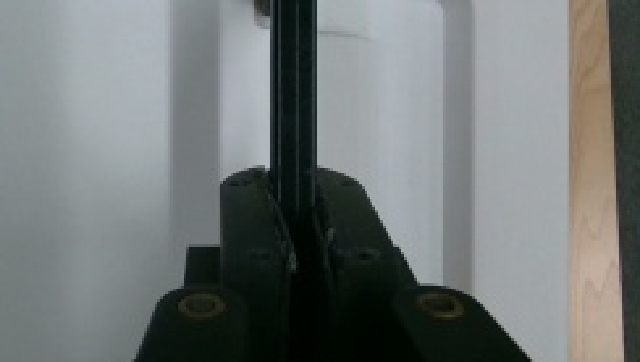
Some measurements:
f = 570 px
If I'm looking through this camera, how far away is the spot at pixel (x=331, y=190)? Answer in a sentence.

From where the picture was taken, the spot at pixel (x=331, y=190) is about 100 mm away.

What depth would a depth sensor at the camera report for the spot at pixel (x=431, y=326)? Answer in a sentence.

The spot at pixel (x=431, y=326) has a depth from the camera of 71 mm.

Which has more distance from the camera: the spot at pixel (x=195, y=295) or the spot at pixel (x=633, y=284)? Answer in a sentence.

Between the spot at pixel (x=633, y=284) and the spot at pixel (x=195, y=295), the object deeper in the scene is the spot at pixel (x=633, y=284).

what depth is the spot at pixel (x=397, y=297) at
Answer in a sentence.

Relative to the camera, the spot at pixel (x=397, y=297) sits at a depth of 76 mm.

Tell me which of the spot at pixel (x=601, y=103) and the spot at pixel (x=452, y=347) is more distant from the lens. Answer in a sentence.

In terms of distance to the camera, between the spot at pixel (x=601, y=103) and the spot at pixel (x=452, y=347) the larger belongs to the spot at pixel (x=601, y=103).

